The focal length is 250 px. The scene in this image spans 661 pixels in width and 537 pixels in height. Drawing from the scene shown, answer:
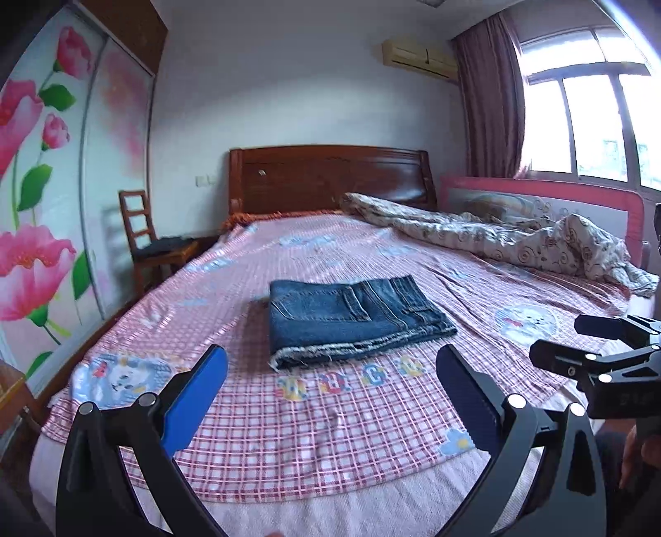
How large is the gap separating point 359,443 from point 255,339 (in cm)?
24.2

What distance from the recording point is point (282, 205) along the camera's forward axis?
2153mm

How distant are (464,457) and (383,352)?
198mm

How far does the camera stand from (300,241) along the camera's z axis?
3.969ft

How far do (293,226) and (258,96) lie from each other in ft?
5.153

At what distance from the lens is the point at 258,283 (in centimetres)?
66.4

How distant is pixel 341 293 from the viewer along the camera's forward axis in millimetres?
497

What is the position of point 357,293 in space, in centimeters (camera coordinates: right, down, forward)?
(4.8, 3.0, 48.9)

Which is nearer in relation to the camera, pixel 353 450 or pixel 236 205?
pixel 353 450

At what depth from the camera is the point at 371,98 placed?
2.161 meters

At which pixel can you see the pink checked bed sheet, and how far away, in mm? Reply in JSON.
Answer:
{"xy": [331, 434], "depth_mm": 222}

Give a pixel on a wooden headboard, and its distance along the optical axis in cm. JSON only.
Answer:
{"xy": [331, 173], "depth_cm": 221.9}

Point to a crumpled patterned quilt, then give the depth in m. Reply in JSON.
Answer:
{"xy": [517, 243], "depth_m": 0.743}

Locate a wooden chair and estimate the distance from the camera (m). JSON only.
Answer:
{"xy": [153, 243], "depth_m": 1.479}

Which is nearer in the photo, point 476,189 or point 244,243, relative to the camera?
point 244,243

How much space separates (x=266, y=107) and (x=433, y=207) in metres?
1.987

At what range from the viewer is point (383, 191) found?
2361mm

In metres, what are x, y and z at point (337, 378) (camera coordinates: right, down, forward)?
(0.007, 0.128, 0.307)

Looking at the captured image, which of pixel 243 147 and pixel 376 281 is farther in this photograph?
pixel 243 147

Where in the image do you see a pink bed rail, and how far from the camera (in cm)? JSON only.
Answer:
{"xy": [538, 191], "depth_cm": 123.6}

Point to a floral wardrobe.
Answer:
(50, 186)

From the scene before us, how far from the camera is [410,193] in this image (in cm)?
243.8

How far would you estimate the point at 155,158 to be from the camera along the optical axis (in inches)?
73.16
